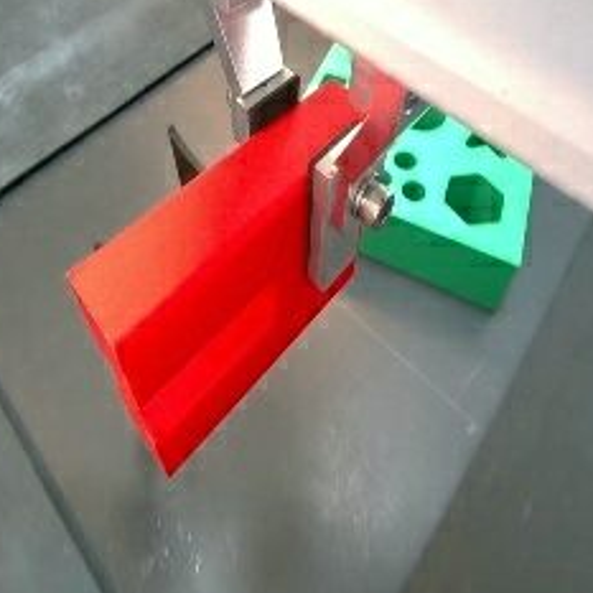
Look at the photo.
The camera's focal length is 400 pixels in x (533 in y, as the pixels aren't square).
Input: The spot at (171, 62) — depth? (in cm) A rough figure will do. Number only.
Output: 54
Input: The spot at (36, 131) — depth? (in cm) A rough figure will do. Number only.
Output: 45
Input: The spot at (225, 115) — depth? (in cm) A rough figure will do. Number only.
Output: 50
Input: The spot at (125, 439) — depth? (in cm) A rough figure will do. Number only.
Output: 31
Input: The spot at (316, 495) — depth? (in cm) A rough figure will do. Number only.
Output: 29
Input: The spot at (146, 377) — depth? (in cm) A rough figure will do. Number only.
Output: 10
